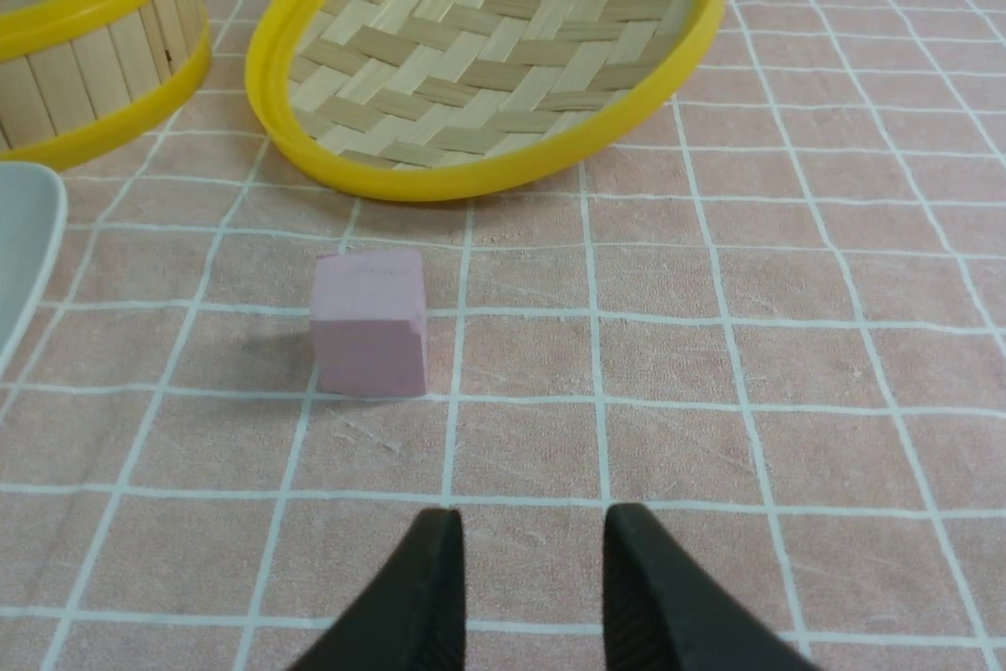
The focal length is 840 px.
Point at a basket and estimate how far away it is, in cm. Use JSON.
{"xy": [428, 99], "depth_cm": 40.1}
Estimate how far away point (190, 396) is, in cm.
28.3
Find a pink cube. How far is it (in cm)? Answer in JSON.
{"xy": [370, 287], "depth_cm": 26.8}
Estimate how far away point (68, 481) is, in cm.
25.8
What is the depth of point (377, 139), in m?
0.382
